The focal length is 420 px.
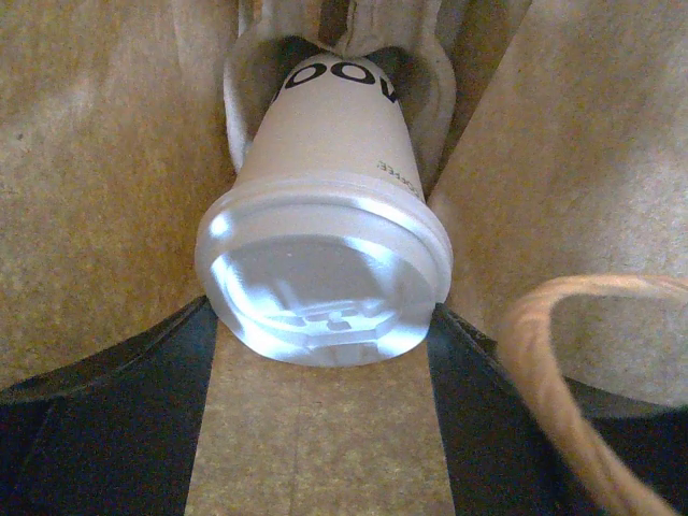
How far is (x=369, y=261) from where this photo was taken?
0.111 m

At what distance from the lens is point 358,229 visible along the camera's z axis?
0.106m

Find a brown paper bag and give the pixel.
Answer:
(97, 161)

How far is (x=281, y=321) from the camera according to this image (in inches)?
5.17

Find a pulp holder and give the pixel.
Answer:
[242,97]

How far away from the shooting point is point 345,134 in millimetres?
138

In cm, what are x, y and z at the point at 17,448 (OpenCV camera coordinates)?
(-3.6, 2.1, 4.7)

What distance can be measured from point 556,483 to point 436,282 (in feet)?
0.247

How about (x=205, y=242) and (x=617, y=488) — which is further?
(x=205, y=242)

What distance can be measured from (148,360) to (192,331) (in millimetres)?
19

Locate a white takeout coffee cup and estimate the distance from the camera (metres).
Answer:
(328, 161), 0.122 metres

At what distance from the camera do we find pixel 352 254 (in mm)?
109

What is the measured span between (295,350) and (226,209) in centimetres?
5.6

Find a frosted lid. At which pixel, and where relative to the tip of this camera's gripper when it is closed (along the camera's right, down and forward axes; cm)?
(323, 290), offset (0.0, -0.9, -2.8)

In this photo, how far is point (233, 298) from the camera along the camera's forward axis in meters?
0.122

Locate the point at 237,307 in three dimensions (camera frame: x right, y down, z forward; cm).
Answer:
(-3.1, 1.4, 12.5)

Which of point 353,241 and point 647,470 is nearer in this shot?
point 647,470

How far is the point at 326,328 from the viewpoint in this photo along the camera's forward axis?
0.134 metres

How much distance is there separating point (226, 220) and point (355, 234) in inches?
1.34

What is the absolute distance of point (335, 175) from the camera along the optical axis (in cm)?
11.1
